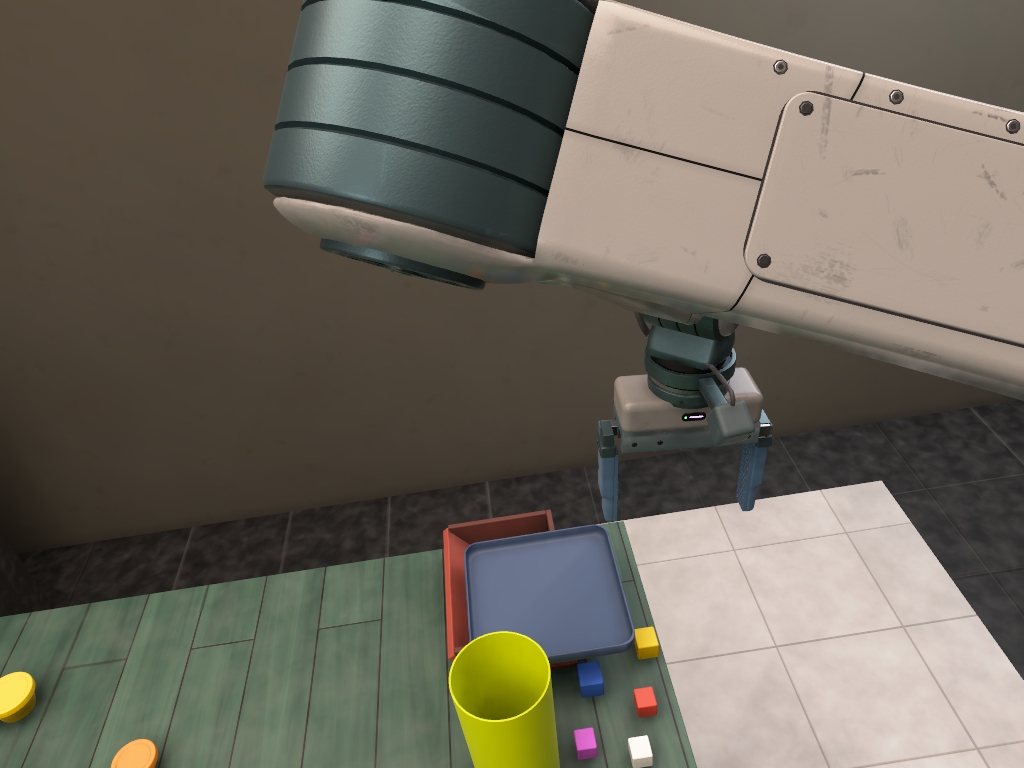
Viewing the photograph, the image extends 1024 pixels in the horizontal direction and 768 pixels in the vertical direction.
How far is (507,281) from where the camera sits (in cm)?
26.1

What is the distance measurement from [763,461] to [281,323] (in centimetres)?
160.0

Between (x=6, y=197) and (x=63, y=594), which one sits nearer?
(x=6, y=197)

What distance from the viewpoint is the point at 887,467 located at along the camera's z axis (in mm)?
2272

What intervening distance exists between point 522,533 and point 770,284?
971 millimetres

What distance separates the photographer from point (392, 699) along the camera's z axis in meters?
1.012

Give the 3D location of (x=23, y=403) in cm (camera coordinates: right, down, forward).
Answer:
(-129.0, 5.2, 209.7)

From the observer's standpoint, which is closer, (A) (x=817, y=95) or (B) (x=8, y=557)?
(A) (x=817, y=95)

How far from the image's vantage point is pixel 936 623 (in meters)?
1.841

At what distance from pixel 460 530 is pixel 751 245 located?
3.174ft

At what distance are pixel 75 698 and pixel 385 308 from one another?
1181mm

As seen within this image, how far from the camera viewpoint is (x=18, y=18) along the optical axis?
5.197 ft

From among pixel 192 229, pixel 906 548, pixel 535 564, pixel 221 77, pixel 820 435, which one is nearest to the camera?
pixel 535 564

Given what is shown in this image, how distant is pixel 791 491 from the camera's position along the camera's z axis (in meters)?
2.239

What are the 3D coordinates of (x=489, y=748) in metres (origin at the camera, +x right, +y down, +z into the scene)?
(-0.023, 0.367, 0.800)

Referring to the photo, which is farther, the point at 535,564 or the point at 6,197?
the point at 6,197

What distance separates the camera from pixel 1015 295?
233 millimetres

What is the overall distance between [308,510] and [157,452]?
459 mm

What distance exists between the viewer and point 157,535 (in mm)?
2390

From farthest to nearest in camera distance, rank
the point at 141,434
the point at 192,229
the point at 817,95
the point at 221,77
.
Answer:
the point at 141,434, the point at 192,229, the point at 221,77, the point at 817,95

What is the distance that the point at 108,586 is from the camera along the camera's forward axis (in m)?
2.243

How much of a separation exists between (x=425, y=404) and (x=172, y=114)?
0.955 m

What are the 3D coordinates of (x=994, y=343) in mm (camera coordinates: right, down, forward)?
(143, -12, 235)
